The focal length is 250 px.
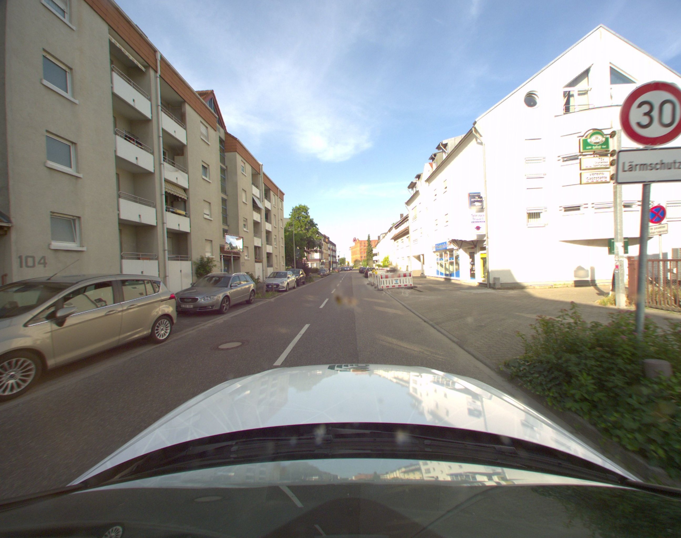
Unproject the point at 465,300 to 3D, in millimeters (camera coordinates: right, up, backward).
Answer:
(4986, -1341, -10571)

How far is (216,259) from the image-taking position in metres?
19.4

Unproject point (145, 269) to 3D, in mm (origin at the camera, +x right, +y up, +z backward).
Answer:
(-9922, -113, -12633)

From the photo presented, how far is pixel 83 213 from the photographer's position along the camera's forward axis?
981cm

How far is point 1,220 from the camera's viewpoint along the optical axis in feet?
24.9

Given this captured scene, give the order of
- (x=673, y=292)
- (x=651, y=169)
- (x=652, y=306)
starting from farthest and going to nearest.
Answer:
(x=673, y=292)
(x=652, y=306)
(x=651, y=169)

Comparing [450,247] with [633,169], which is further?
[450,247]

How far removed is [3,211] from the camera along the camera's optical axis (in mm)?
7694

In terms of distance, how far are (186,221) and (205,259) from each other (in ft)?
9.88

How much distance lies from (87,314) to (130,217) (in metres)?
10.1

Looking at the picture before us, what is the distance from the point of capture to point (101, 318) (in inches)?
175

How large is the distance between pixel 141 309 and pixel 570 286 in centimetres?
1783

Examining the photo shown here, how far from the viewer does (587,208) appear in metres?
13.5

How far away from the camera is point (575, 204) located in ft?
45.2

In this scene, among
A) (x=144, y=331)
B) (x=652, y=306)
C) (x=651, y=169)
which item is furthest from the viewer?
(x=652, y=306)

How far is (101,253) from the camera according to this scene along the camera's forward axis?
10.4 meters

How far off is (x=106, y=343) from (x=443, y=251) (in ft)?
70.6

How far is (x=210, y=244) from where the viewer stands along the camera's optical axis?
18.8 meters

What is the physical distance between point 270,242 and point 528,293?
28.7m

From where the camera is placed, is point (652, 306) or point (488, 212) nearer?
point (652, 306)

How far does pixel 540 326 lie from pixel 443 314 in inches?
190

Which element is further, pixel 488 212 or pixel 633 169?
pixel 488 212

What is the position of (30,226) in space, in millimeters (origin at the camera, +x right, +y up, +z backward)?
(-10083, 1312, -8153)
